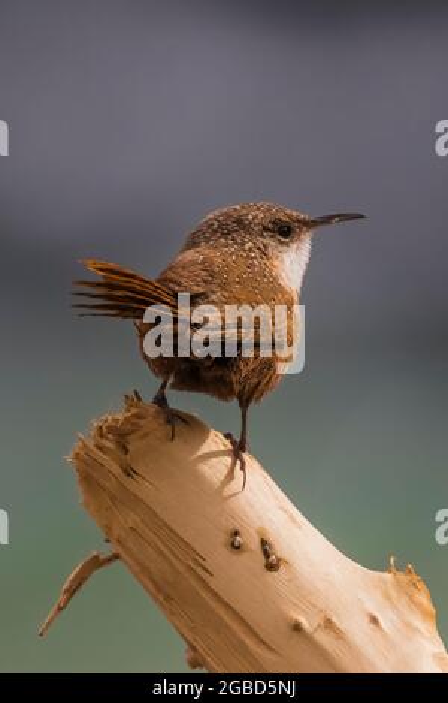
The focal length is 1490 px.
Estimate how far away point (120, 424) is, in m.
0.511
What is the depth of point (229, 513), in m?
0.494
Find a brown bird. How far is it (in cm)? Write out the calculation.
Position in the image: (218, 283)
Opposite edges: (153, 370), (299, 214)
Apparent span = √((299 − 153)² + (370 − 214)²) = 214 px
Actual span ≈ 7.7 cm
Depth = focal length × actual span / apparent span = 1490 × 7.7 / 214 = 53.6 cm
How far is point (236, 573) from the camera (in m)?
0.485
